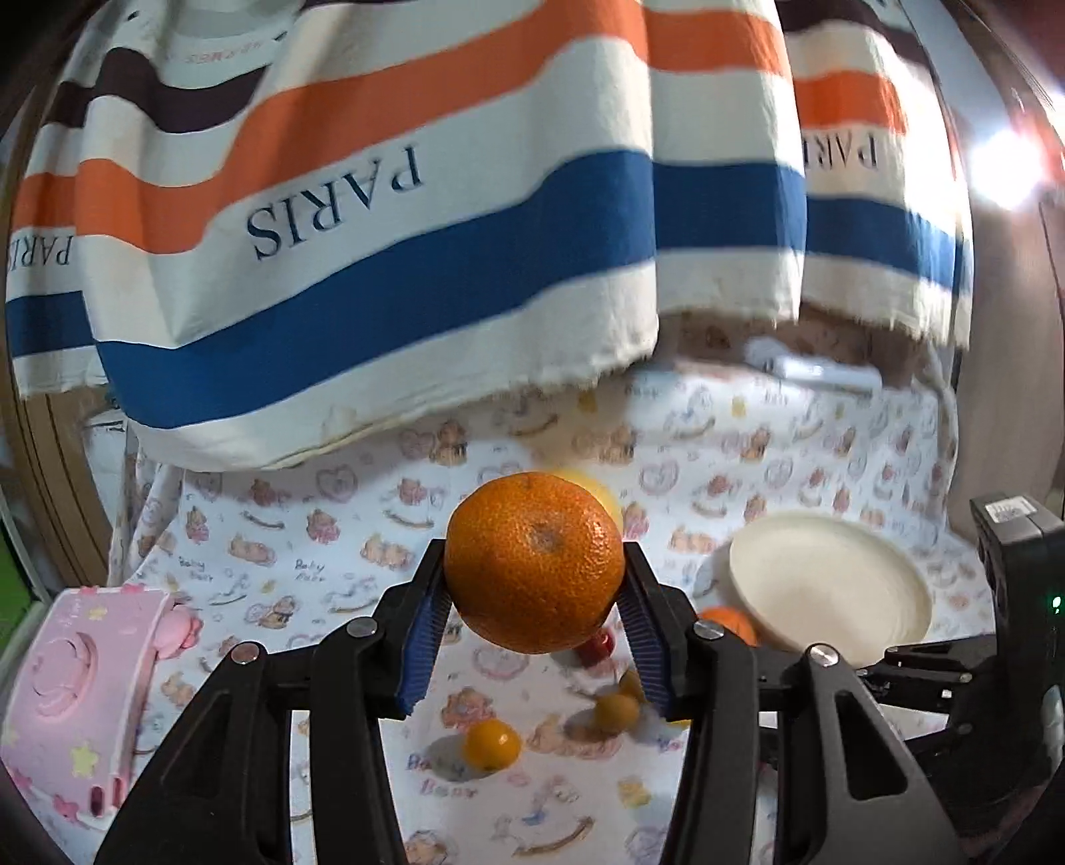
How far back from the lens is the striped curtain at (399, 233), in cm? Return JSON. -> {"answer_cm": 21.3}
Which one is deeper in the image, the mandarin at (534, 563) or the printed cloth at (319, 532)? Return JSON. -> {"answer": "printed cloth"}
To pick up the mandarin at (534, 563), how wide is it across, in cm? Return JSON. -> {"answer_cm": 4.8}
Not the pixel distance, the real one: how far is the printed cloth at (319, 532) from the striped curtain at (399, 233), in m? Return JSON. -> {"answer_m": 0.245}
